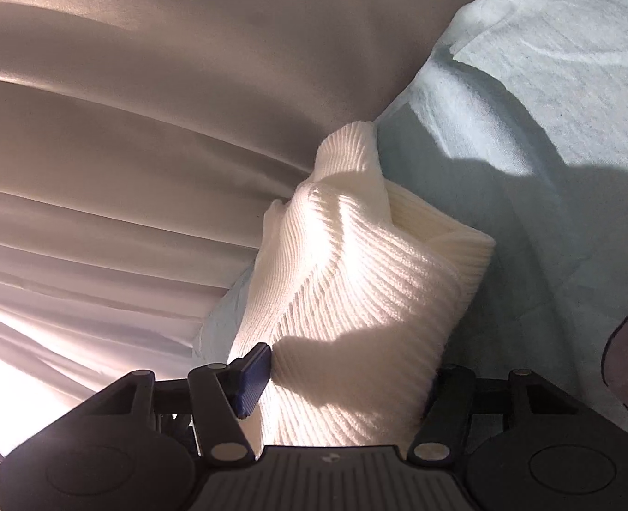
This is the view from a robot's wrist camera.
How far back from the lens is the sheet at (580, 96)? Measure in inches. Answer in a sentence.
I'd say 3.3 inches.
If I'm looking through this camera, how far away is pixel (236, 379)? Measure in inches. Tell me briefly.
Approximately 3.8 inches.
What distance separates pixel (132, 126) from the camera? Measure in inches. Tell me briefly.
11.9 inches, roughly.
